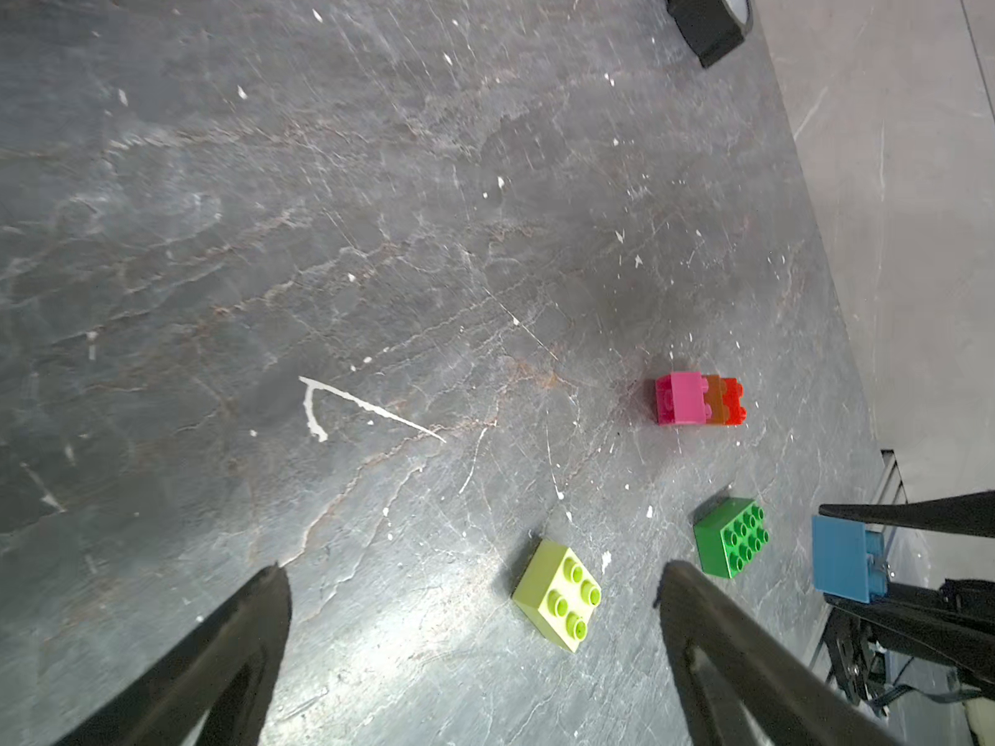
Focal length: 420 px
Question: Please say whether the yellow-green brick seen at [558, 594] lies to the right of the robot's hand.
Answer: Yes

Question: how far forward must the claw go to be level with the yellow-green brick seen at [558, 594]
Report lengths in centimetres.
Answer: Around 6.3 centimetres

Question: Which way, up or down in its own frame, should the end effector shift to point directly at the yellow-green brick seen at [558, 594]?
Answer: Down

